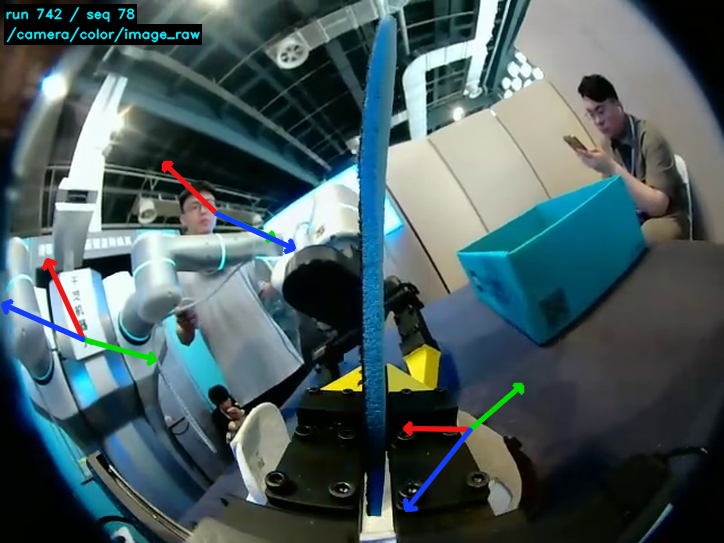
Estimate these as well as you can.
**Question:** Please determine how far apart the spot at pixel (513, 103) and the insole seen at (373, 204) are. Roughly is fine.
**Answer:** 2.70 meters

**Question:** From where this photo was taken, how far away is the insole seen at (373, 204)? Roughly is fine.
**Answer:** 0.06 meters

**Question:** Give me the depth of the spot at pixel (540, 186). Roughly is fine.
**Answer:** 1.81 meters

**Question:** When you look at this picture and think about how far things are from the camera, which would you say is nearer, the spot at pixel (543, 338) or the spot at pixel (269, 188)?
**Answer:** the spot at pixel (543, 338)

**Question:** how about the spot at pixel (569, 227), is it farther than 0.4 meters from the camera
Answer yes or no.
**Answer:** no

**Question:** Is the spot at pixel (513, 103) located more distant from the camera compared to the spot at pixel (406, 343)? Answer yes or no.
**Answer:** yes

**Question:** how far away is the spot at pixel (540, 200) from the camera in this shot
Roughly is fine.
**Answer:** 1.83 meters

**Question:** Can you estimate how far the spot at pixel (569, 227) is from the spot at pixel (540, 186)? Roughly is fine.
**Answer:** 2.21 meters

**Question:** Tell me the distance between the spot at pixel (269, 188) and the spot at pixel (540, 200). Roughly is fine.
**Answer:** 6.32 meters

